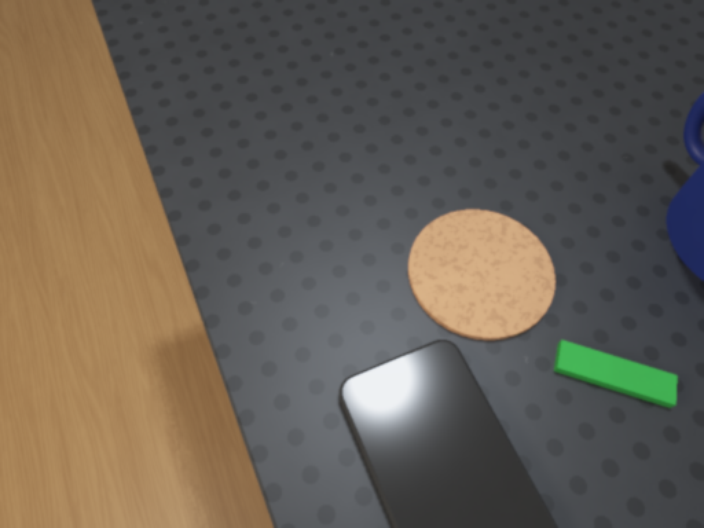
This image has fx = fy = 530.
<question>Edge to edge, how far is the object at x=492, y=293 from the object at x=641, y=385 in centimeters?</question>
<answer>1.6 cm</answer>
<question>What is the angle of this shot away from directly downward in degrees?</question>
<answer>29°</answer>
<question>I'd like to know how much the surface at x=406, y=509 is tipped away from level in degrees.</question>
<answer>0°</answer>
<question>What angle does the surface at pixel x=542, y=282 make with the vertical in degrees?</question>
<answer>90°</answer>
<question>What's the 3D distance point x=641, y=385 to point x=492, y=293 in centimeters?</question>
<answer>9.2 cm</answer>
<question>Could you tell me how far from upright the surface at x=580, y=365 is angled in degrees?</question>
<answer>90°</answer>
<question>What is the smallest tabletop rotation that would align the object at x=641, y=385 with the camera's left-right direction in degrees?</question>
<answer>19°</answer>
